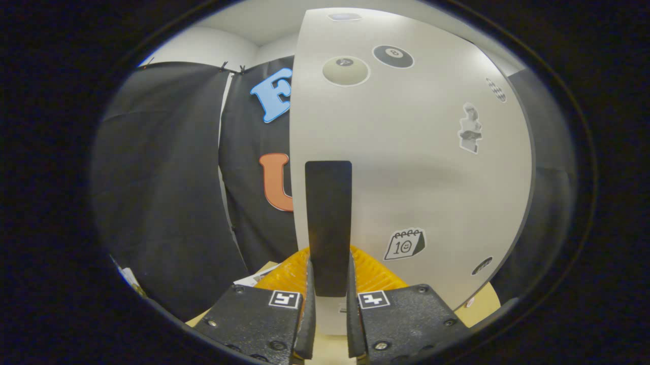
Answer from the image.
So how much further back is the spot at <464, 217> than the spot at <361, 290>, then, in m? Tell me briefly.
Roughly 0.060 m.
i need the depth for the spot at <379, 68>
Report lengths in m. Tell me briefly.
It's about 0.123 m away.
Would you say the spot at <423, 227> lies more than 0.2 m from where the camera is? Answer yes or no.
no
what depth is the spot at <353, 265> at
Report lengths in m. Tell me briefly.
Somewhere near 0.109 m.
